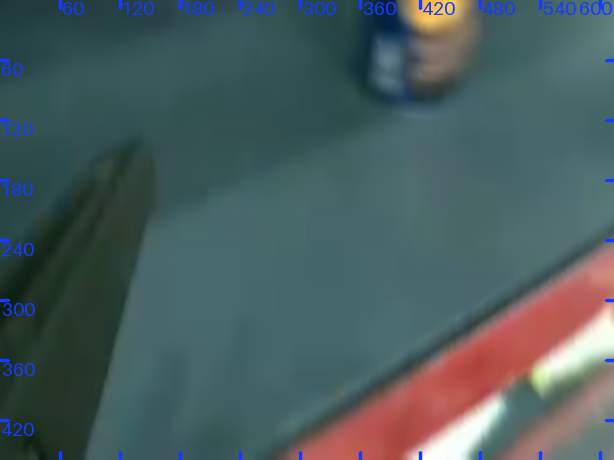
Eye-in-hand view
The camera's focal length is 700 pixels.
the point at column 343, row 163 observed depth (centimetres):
40
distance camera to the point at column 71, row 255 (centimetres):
10
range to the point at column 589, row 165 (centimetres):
40
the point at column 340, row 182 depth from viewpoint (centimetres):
39
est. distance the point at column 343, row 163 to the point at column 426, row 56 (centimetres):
8
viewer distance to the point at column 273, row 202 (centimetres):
39
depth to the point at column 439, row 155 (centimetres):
41
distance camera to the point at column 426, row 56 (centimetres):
40
